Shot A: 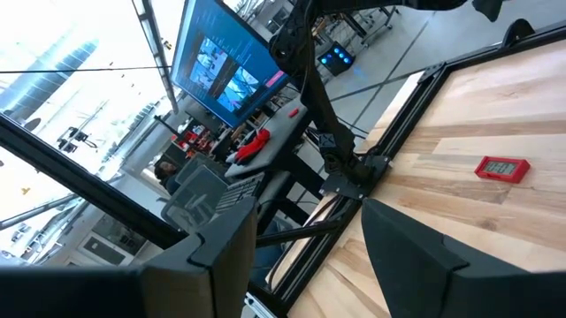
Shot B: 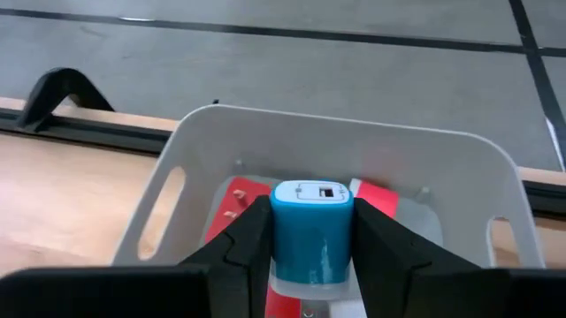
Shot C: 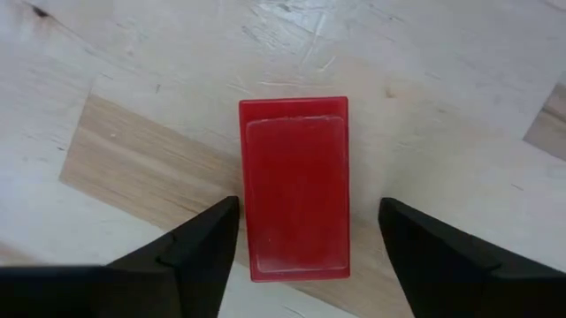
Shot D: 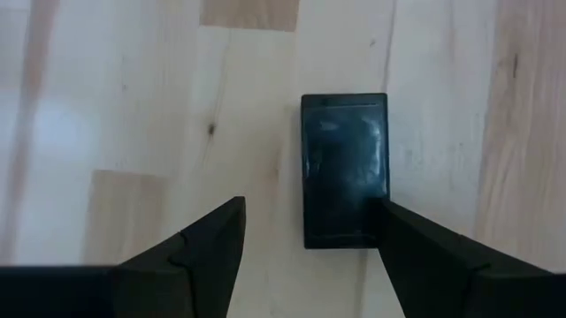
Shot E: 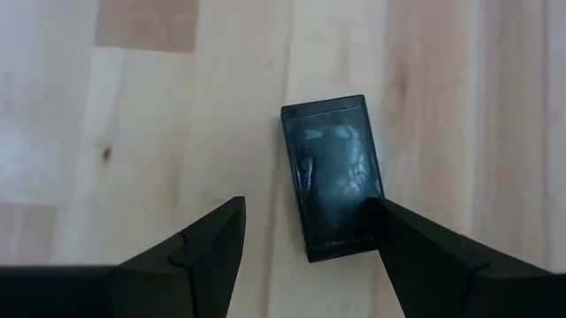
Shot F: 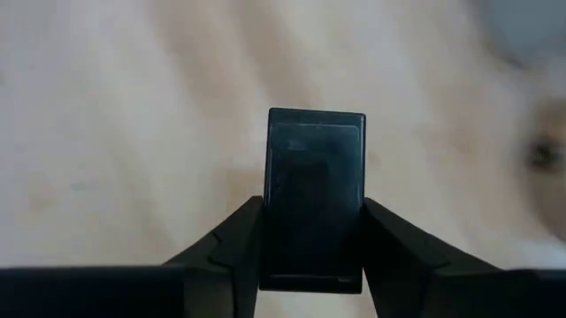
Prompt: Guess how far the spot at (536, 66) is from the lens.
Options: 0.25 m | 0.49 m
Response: 0.25 m

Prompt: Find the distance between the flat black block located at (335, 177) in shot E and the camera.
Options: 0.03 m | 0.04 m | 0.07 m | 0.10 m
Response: 0.10 m

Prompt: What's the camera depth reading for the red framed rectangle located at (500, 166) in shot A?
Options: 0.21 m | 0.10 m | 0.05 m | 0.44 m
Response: 0.44 m

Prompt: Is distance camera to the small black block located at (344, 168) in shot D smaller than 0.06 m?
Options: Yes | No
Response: No

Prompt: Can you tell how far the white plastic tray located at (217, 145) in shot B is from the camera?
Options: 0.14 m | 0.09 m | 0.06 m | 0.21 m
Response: 0.21 m

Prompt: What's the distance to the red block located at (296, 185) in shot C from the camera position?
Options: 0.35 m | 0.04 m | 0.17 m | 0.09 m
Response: 0.09 m

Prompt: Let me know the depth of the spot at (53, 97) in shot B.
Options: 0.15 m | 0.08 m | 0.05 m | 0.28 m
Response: 0.28 m

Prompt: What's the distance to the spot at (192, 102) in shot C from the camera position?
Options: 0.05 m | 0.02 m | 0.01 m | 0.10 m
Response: 0.10 m

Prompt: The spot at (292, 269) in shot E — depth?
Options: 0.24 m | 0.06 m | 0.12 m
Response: 0.12 m

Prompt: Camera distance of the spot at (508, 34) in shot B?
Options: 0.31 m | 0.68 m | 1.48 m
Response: 1.48 m

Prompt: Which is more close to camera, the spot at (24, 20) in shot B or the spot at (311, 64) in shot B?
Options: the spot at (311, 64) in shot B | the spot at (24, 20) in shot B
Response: the spot at (311, 64) in shot B

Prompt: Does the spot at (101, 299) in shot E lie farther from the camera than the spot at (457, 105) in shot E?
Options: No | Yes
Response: No

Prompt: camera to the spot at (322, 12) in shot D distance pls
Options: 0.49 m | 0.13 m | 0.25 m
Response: 0.13 m

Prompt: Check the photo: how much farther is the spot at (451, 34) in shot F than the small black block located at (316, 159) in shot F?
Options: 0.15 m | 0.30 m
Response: 0.15 m

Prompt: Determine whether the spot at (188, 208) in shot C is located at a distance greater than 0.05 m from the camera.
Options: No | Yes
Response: Yes

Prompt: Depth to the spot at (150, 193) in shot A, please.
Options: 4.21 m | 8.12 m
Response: 4.21 m

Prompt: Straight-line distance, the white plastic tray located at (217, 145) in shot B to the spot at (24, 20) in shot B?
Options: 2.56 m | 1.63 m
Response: 2.56 m

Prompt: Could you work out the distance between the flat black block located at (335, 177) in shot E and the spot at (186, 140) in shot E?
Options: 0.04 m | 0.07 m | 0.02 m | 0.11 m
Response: 0.07 m

